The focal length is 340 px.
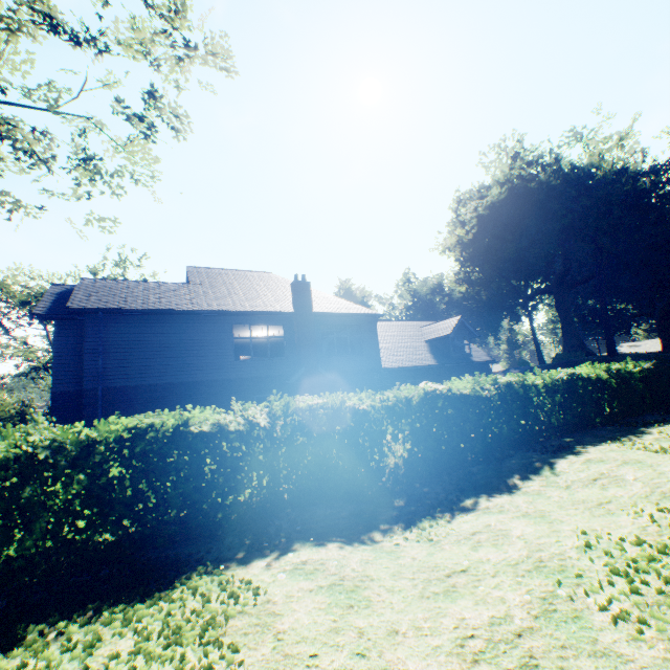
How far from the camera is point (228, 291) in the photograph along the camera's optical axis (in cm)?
1945

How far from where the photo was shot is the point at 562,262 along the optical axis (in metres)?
43.3

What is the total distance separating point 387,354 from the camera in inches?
893

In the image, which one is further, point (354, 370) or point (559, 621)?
point (354, 370)

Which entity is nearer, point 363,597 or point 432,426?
point 363,597

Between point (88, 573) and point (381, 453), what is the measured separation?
6159 mm

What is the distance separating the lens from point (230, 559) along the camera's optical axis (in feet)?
17.4

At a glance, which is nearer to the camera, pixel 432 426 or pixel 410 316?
pixel 432 426

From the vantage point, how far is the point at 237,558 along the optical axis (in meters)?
5.32

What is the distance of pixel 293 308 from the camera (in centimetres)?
1898

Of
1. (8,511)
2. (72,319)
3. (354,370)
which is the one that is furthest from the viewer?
(354,370)

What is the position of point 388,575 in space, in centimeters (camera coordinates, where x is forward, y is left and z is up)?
(464, -75, -333)

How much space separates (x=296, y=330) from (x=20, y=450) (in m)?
13.5

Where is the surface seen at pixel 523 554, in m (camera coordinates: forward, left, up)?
(4.86, -2.74, -3.18)

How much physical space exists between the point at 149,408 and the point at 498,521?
14346 mm

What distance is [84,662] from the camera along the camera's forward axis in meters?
3.43

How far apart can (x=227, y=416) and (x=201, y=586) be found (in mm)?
2917

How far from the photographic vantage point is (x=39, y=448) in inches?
218

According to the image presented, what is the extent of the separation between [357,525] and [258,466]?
7.81ft

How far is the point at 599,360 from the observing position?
103 feet

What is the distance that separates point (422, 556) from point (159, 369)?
1403 cm

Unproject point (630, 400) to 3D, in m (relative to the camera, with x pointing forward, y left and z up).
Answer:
(14.81, -13.08, -2.89)

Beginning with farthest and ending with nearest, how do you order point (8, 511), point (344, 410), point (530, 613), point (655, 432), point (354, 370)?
point (354, 370) → point (655, 432) → point (344, 410) → point (8, 511) → point (530, 613)
